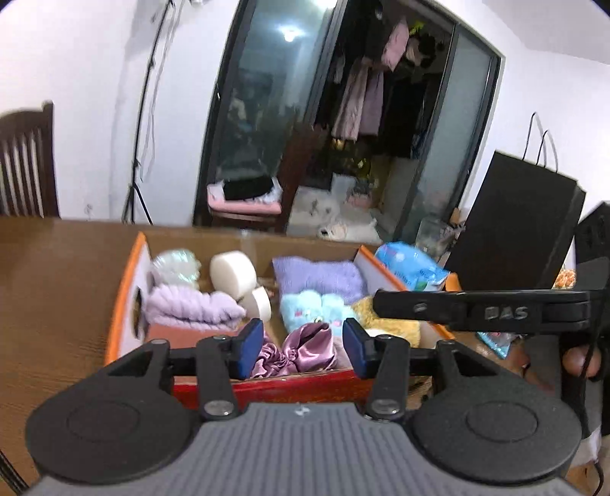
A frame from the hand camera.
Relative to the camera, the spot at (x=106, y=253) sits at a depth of 37 cm.
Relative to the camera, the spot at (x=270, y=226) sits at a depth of 156 cm.
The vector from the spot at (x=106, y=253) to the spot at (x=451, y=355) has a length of 46 cm.
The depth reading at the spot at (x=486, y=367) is 7 cm.
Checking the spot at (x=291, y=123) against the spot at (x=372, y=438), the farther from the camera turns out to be the spot at (x=291, y=123).
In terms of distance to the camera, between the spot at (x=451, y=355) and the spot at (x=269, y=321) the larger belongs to the spot at (x=269, y=321).
